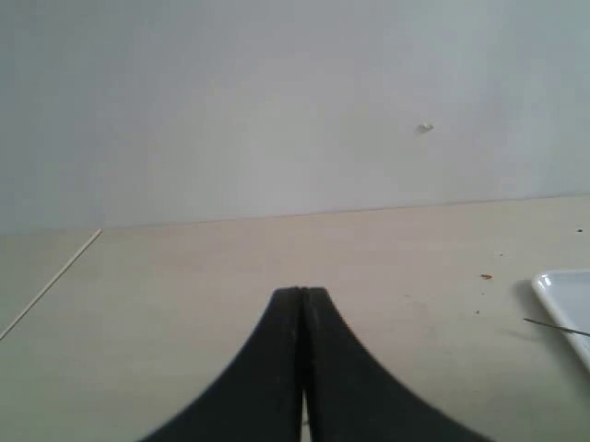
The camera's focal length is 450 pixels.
### For the next grasp on the thin grey metal skewer @ (564, 329), shift left or shift right?
right

### How far should I advance the hand so its fingertips are level with the thin grey metal skewer @ (564, 329) (m)?
0.247 metres

